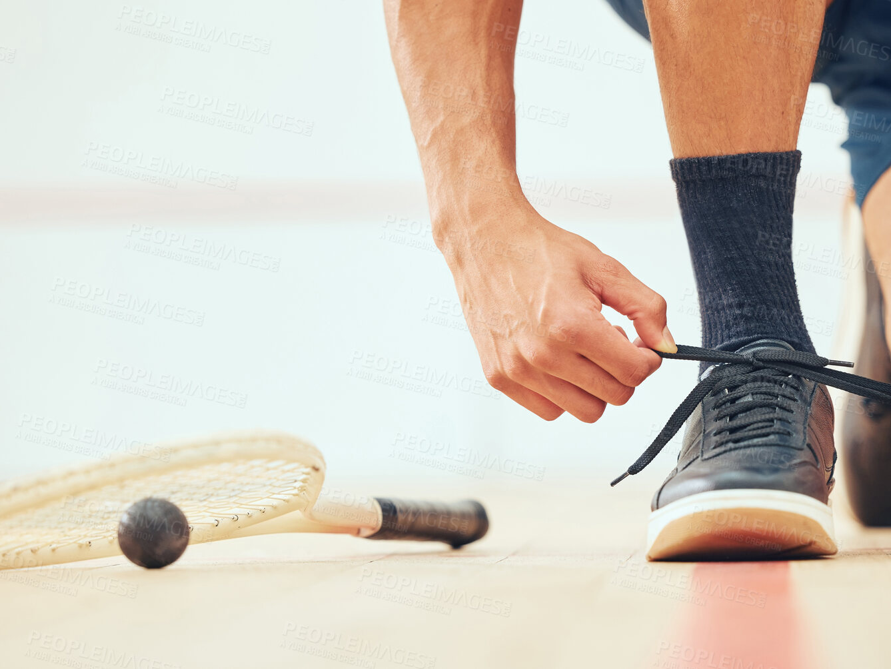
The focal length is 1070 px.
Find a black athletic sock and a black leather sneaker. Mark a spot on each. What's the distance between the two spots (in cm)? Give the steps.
Black athletic sock: at (742, 245), depth ≈ 69.5 cm
Black leather sneaker: at (752, 455), depth ≈ 62.2 cm
Offset in the image plane ≈ 12.9 cm
Depth offset = 69.5 - 62.2 = 7.3 cm
Total distance = sqrt(offset in the image plane^2 + depth offset^2) = sqrt(12.9^2 + 7.3^2) = 14.8 cm
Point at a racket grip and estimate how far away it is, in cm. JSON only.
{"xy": [432, 521], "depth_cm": 84.3}
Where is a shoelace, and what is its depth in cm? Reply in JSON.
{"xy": [773, 392], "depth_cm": 66.0}
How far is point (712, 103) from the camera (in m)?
0.682
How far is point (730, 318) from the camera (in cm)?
69.7
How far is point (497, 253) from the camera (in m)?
0.652
